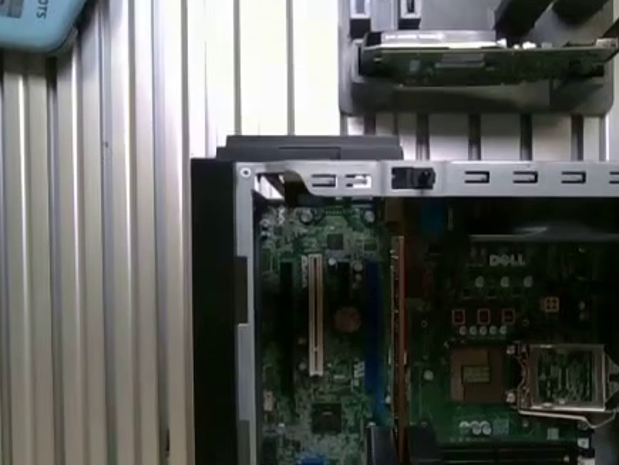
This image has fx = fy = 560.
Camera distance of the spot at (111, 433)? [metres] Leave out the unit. 0.429
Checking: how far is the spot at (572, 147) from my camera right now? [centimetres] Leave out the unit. 41.8
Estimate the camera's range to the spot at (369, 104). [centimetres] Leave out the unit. 42.2
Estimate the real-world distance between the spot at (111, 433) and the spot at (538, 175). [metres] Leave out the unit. 0.359
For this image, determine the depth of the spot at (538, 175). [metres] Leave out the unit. 0.249
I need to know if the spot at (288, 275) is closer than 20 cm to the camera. No
